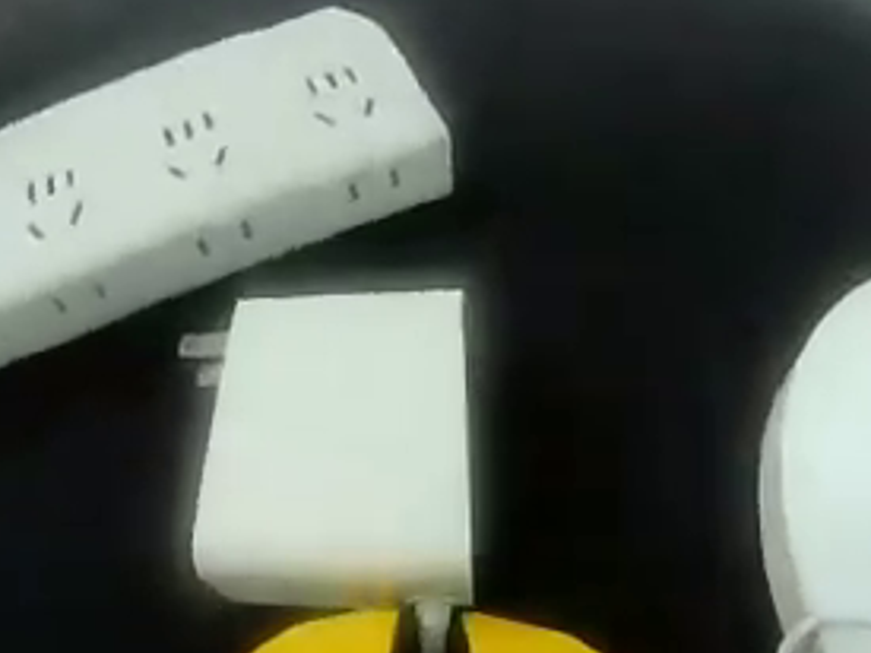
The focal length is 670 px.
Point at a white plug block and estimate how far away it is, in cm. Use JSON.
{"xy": [334, 442], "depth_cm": 12.6}
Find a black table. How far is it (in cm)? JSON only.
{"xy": [742, 112], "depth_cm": 22.9}
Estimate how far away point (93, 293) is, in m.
0.167
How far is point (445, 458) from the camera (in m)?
0.123
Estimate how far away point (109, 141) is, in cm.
18.5
